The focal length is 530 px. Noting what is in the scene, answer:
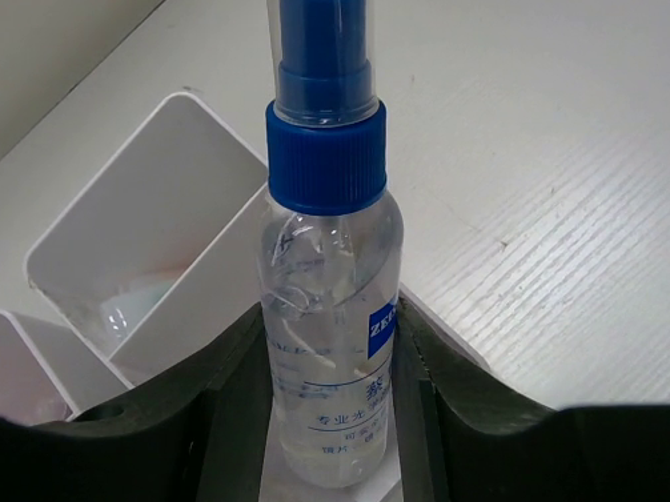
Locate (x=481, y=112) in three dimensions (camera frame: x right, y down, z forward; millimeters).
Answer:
(84, -79, 296)

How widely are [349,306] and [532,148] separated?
204 mm

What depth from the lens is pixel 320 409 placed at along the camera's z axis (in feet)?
0.424

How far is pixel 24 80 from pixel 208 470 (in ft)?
1.692

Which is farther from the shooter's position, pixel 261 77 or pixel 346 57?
pixel 261 77

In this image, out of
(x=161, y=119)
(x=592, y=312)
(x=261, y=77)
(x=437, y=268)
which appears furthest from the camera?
(x=261, y=77)

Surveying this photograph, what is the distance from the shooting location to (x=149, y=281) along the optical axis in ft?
0.743

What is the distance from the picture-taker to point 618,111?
10.34 inches

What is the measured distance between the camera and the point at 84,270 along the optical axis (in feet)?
0.705

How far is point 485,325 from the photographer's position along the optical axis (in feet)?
0.832

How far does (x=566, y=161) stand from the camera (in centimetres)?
26.5

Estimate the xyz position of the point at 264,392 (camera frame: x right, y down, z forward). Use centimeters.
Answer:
(-1.6, 3.2, 12.1)

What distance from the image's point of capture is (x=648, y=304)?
0.226 m

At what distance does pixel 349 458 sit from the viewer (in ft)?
0.464

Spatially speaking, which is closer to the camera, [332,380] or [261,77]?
[332,380]

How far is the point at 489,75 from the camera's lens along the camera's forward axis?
303 millimetres

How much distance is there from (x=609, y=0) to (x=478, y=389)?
292 mm

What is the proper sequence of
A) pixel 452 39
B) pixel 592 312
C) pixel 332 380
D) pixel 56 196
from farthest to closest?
pixel 56 196, pixel 452 39, pixel 592 312, pixel 332 380

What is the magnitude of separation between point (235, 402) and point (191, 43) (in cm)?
41.3

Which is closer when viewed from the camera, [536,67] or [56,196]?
[536,67]

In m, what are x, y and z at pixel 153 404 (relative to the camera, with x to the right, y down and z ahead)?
(-0.027, 0.023, 0.079)

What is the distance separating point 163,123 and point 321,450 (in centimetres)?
13.5

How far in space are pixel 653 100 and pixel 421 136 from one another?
121 millimetres
